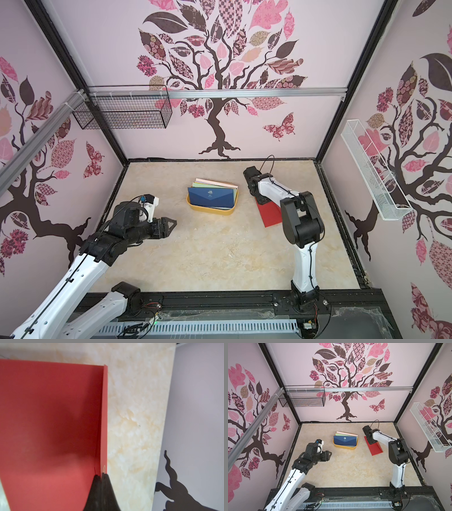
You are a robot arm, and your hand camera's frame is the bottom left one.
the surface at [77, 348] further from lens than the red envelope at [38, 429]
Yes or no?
yes

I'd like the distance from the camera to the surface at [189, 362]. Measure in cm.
35.3 cm

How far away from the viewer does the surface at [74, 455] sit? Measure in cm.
10.7 cm

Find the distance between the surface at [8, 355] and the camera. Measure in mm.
82 mm

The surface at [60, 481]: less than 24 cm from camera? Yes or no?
yes

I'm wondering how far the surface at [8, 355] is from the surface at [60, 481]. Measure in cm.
13.0 cm

